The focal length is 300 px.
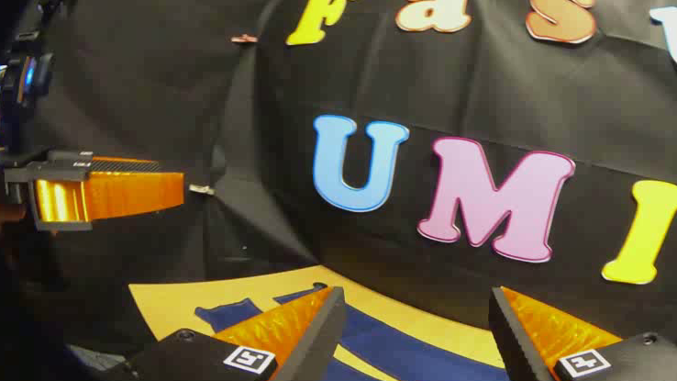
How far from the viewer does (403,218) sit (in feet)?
2.696

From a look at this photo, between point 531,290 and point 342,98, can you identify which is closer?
point 531,290

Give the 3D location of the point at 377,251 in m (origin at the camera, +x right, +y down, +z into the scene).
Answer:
(0.116, 0.219, 0.911)

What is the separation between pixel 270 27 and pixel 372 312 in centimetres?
142.5

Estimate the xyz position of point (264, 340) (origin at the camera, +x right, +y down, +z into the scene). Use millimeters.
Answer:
(-33, 66, 100)

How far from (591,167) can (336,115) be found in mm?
772

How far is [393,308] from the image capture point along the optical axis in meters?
0.890

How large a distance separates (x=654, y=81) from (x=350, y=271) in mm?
1132

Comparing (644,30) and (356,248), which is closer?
(644,30)

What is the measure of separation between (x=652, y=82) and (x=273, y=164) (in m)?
1.300

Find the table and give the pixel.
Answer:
(168, 304)

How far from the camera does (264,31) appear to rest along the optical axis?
1223 millimetres

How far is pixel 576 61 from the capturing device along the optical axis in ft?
1.469

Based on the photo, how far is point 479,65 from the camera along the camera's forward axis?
24.28 inches

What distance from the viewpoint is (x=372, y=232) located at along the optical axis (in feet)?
2.973

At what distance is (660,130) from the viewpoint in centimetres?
32.6

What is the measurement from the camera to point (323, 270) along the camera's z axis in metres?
1.157
